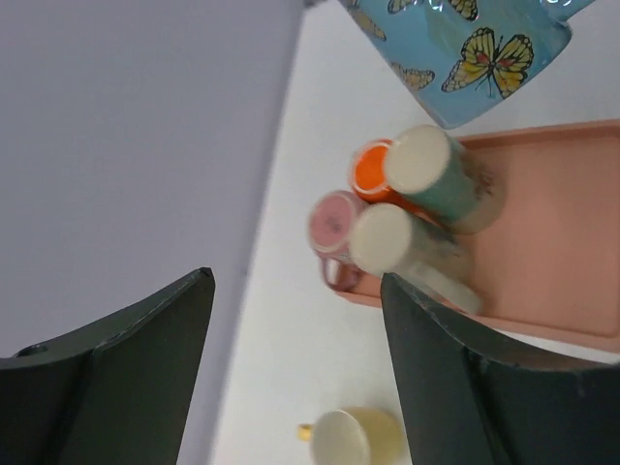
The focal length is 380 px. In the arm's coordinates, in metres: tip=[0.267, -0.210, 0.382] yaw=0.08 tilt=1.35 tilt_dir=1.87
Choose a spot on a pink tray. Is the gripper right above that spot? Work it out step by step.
Pink tray: at (545, 276)
Spot straight below the gripper: (543, 348)
Offset right in the picture ≈ 0.017 m
Offset up in the picture ≈ 0.073 m
Picture right, in the arm's axes = (cos(yaw), sin(yaw)) = (cos(0.08), sin(0.08)) = (0.997, 0.080)
Picture up, in the arm's axes = (-sin(yaw), cos(yaw)) = (-0.080, 0.997)
Move = offset right * picture right + offset up * picture up = 0.017 * (0.997, 0.080) + 0.073 * (-0.080, 0.997) = (0.011, 0.074) m
Goal = tip + move = (0.267, -0.210) + (0.011, 0.074) = (0.278, -0.136) m
Length of the move = sqrt(0.011^2 + 0.074^2) = 0.075 m
Lined up (within 0.02 m)? 0.075 >= 0.02, so no
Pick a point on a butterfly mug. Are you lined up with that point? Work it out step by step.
Butterfly mug: at (461, 53)
Spot straight below the gripper: (543, 348)
Offset right in the picture ≈ 0.058 m (as if seen from straight overhead; perspective puts the point's pixel left of the landing spot)
Offset up in the picture ≈ 0.125 m
Picture right, in the arm's axes = (cos(yaw), sin(yaw)) = (cos(0.08), sin(0.08)) = (0.997, 0.080)
Picture up, in the arm's axes = (-sin(yaw), cos(yaw)) = (-0.080, 0.997)
Move = offset right * picture right + offset up * picture up = 0.058 * (0.997, 0.080) + 0.125 * (-0.080, 0.997) = (0.048, 0.129) m
Goal = tip + move = (0.267, -0.210) + (0.048, 0.129) = (0.315, -0.081) m
Length of the move = sqrt(0.048^2 + 0.129^2) = 0.138 m
Lined up (within 0.02 m)? 0.138 >= 0.02, so no
